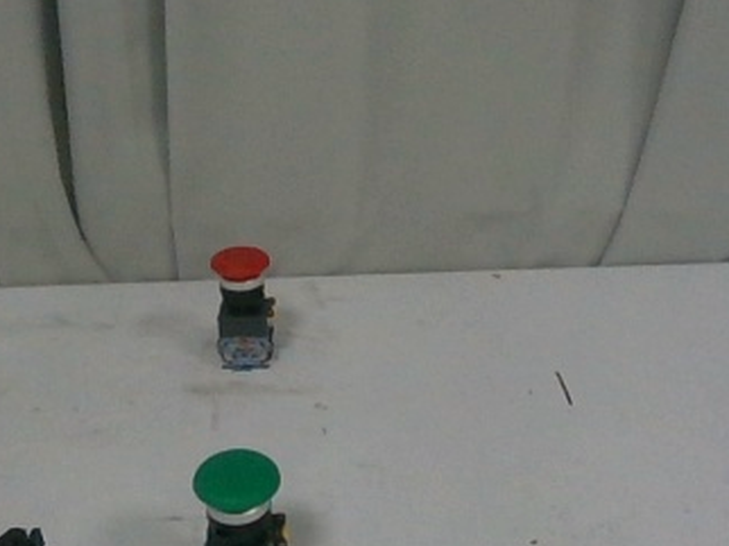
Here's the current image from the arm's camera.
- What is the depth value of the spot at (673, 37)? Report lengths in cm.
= 61
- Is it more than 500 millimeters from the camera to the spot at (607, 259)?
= yep
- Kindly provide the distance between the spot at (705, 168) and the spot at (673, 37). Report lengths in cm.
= 11
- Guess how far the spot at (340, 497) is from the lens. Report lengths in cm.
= 49
